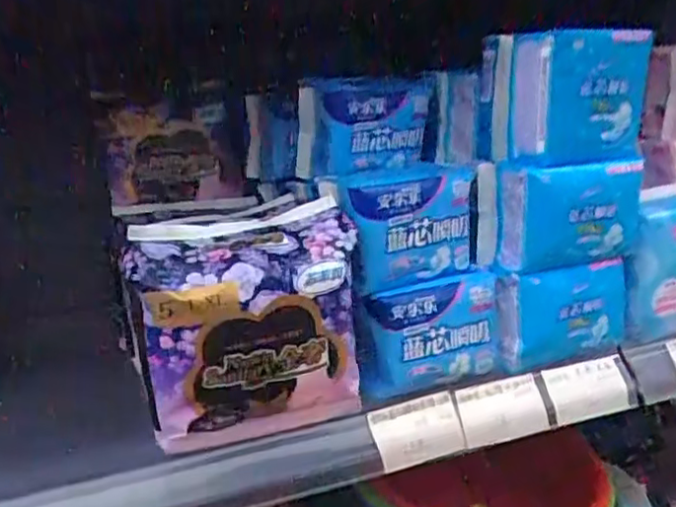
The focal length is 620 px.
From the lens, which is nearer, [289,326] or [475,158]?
[289,326]

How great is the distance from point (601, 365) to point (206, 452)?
0.32 m

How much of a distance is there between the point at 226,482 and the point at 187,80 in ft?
0.87

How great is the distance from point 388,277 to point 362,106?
6.27 inches

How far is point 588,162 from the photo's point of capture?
48.3 centimetres

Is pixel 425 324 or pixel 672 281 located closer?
pixel 425 324

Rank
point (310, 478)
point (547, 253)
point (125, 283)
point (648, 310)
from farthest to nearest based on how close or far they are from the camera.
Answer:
point (648, 310) → point (547, 253) → point (310, 478) → point (125, 283)

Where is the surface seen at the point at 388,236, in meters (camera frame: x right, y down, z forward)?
(0.036, -0.012, 0.452)

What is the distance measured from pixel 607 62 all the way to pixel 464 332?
0.744 feet

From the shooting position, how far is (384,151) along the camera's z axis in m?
0.56

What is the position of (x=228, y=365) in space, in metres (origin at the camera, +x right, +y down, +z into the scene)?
(-0.070, 0.071, 0.395)

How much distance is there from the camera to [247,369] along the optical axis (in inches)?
15.75

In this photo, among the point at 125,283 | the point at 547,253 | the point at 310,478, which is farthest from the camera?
the point at 547,253

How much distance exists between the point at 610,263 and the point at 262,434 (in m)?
0.31

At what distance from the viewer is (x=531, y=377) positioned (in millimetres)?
497

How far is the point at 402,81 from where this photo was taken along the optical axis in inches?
21.73

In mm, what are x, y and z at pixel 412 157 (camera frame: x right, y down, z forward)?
(67, -87, 569)

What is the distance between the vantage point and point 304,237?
1.393 ft

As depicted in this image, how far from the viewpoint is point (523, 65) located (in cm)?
47.4

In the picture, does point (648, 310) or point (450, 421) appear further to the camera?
point (648, 310)

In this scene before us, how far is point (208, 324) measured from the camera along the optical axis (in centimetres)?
38.1

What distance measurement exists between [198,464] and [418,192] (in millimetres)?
249

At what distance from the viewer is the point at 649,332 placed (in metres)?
0.55
